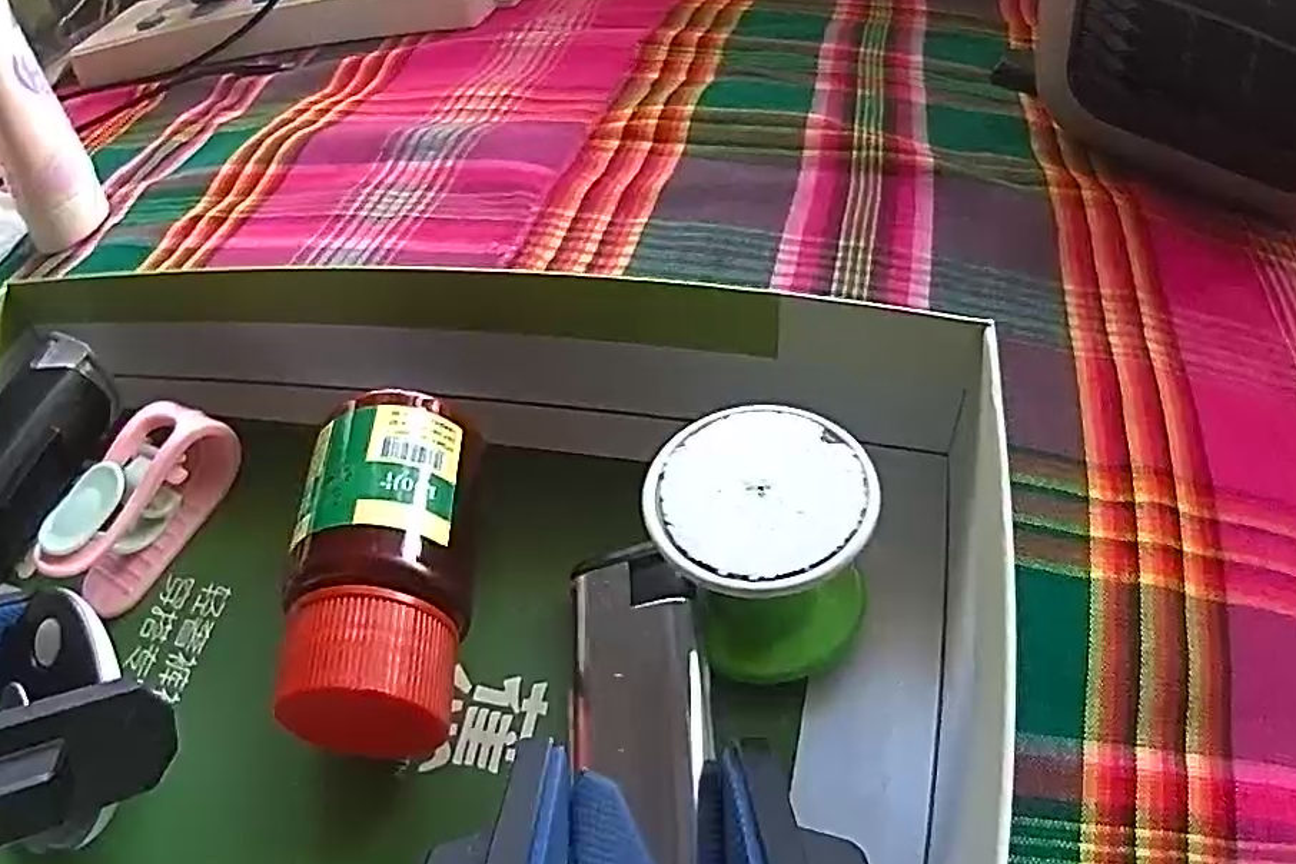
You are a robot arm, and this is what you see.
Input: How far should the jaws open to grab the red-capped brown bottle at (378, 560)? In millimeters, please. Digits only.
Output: 28
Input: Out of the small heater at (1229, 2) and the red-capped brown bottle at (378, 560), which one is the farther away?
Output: small heater
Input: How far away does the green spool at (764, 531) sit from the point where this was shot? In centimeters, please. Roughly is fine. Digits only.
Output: 12
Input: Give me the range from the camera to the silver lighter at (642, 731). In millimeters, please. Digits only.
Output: 124
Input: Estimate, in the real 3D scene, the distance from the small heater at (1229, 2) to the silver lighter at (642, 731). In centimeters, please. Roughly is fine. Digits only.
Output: 26
